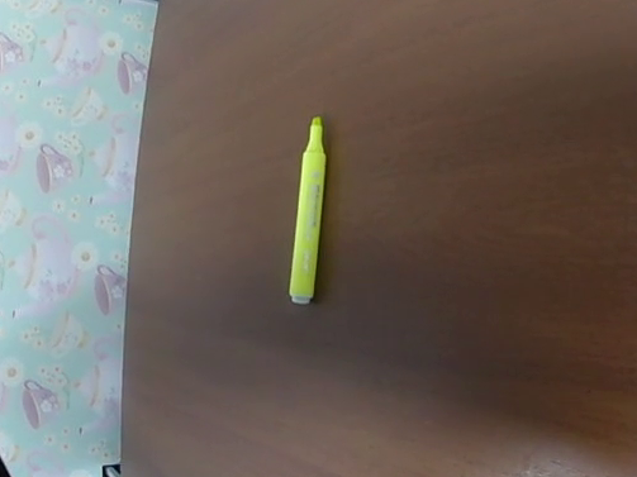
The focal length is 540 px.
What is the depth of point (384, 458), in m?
0.288
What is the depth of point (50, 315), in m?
0.678
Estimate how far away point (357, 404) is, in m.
0.309
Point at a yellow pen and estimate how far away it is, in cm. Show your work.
Position in the image: (313, 165)
Edges: (300, 304), (318, 118)
Size in pixels = √((318 − 300)² + (304 − 118)²) = 187 px
Actual size ≈ 12.5 cm
Distance = focal length × actual size ÷ size in pixels = 540 × 12.5 ÷ 187 = 36.1 cm
